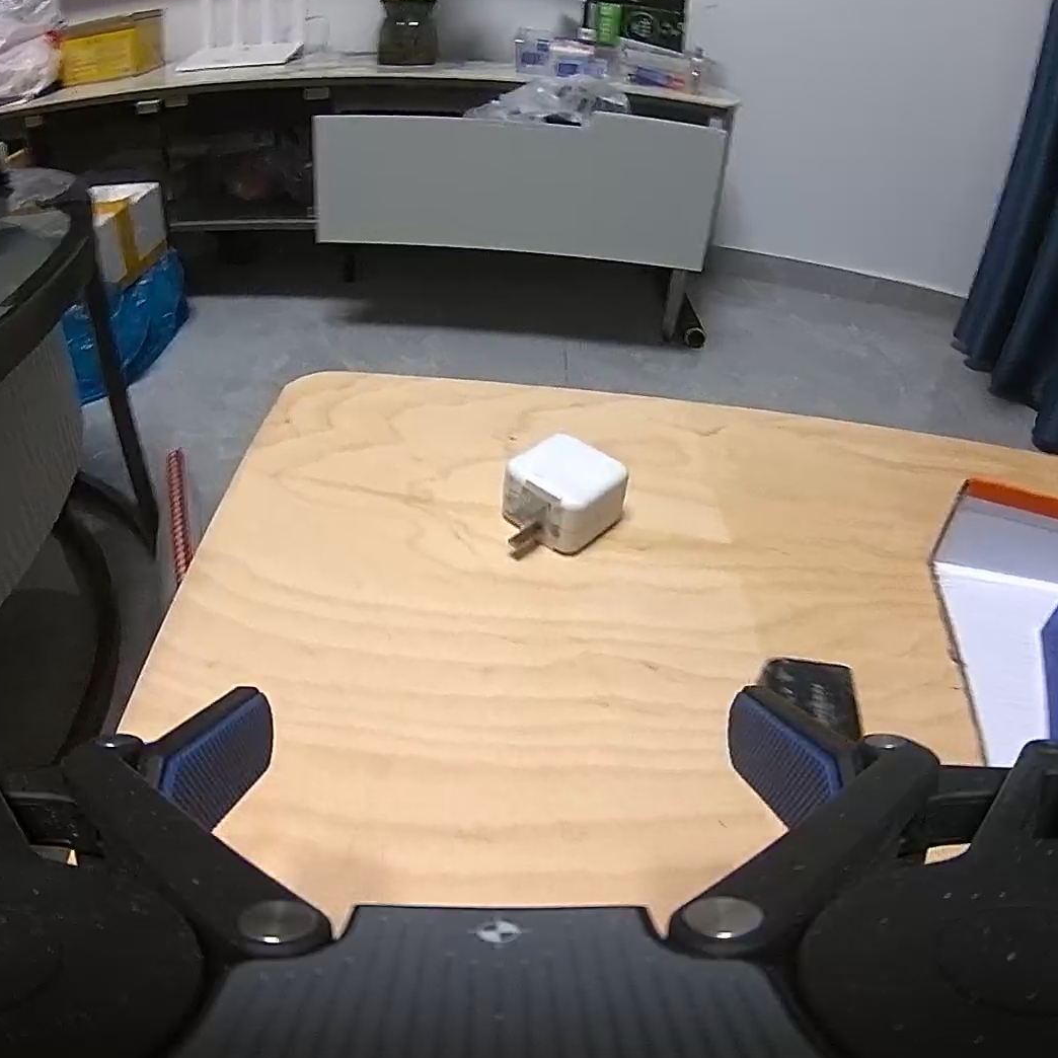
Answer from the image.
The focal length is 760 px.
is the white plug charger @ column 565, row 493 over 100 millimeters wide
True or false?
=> False
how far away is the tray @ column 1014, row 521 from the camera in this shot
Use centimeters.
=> I'd say 28.9 centimeters.
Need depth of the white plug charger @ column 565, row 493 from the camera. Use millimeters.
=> I'd estimate 290 millimeters.
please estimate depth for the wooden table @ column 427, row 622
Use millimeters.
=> I'd estimate 271 millimeters.
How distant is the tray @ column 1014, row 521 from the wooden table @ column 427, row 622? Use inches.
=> Approximately 10.4 inches.
